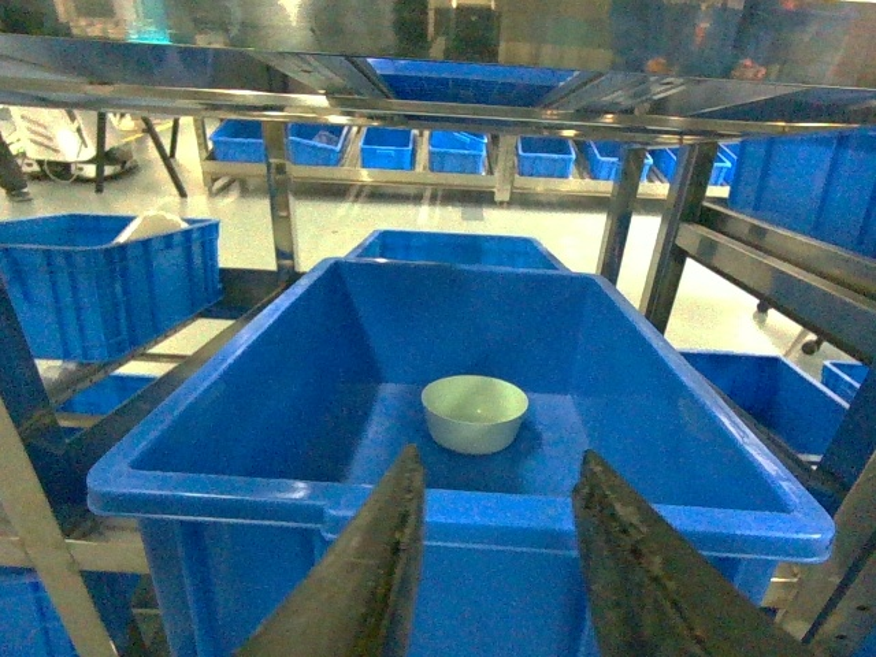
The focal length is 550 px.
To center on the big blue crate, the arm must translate left.
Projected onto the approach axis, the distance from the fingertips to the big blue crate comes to 10.5 cm.
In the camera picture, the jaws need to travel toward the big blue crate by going down.
